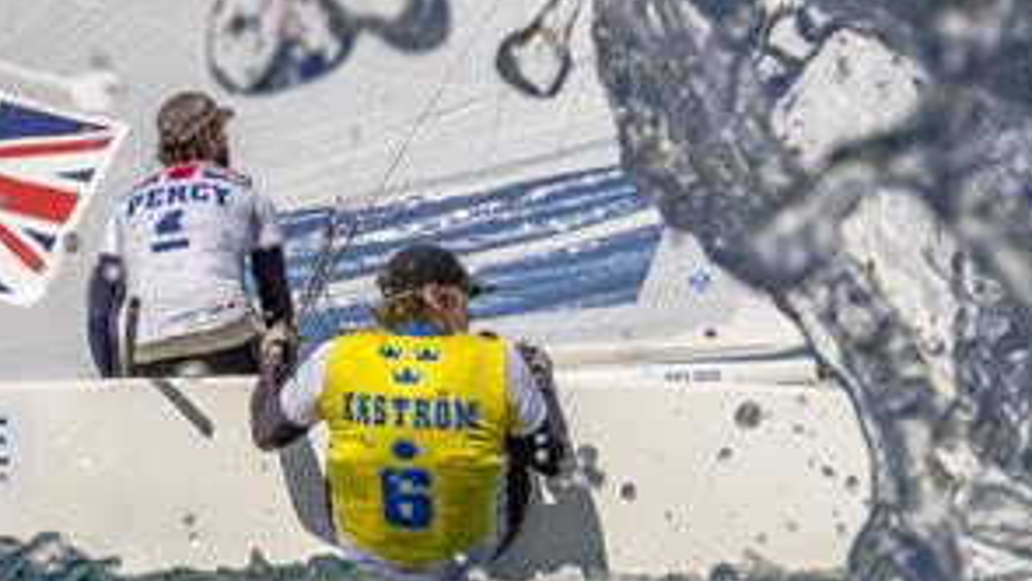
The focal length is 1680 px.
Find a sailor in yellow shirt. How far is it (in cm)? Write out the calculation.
Position in the image: (418, 425)
Opposite edges: (379, 271), (463, 575)
Size in pixels = √((463 − 379)² + (575 − 271)²) = 315 px
Actual size ≈ 77.3 cm
Depth = focal length × actual size ÷ size in pixels = 1680 × 77.3 ÷ 315 = 412.3 cm
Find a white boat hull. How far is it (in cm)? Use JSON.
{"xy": [152, 470], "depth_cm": 463.5}
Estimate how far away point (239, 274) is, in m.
4.83
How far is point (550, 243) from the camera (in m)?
5.96
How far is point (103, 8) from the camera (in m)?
6.16
